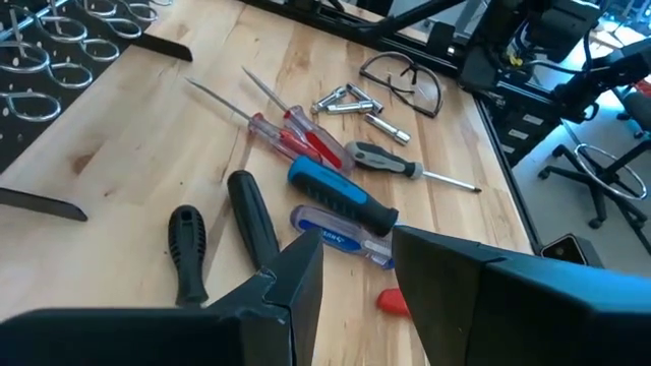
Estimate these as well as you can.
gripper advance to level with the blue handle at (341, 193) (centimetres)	21.2
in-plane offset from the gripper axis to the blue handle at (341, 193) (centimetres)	right by 0.2 and down by 6.5
